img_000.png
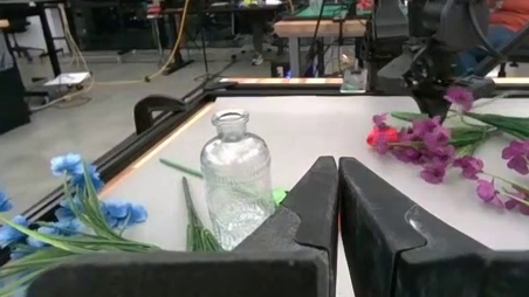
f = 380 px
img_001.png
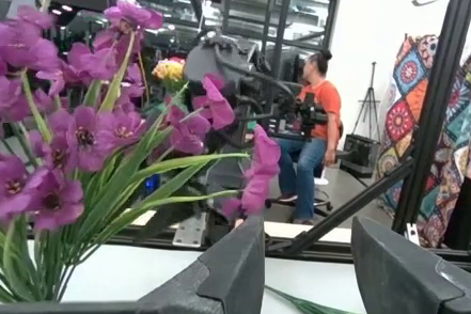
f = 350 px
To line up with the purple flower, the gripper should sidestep left.
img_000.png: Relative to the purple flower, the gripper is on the left.
